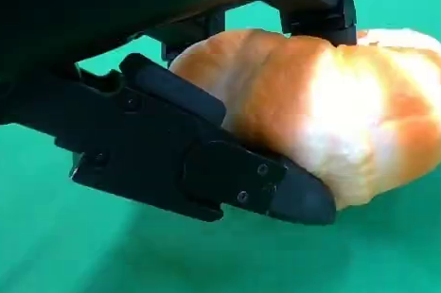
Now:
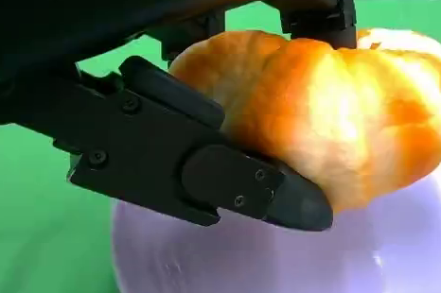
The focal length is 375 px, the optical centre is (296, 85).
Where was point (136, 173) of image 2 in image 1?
on the gripper
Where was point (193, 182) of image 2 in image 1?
on the gripper
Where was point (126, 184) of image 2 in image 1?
on the gripper
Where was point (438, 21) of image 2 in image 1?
out of view
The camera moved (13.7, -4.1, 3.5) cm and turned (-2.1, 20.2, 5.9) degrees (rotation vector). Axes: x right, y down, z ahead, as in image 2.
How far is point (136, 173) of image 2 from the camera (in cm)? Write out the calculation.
Same point in image 1: it moves with the camera, so can't triangulate
Depth by eye ≈ 7.9 cm
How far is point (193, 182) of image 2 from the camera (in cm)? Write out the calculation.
Same point in image 1: it moves with the camera, so can't triangulate
Depth by eye ≈ 8.4 cm
